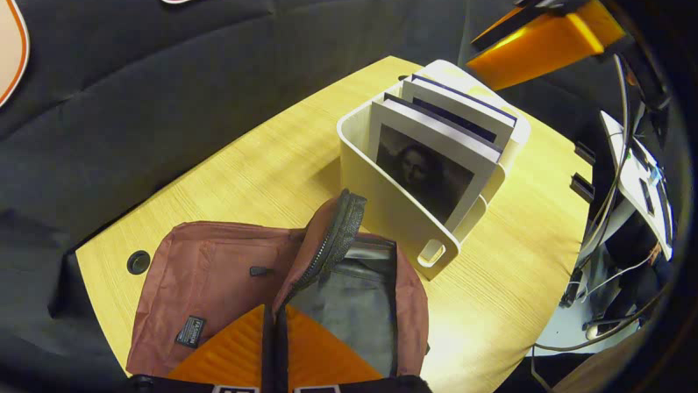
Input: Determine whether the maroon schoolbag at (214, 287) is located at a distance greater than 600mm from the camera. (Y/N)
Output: N
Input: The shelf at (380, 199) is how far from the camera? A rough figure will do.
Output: 371mm
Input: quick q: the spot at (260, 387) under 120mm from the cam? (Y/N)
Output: Y
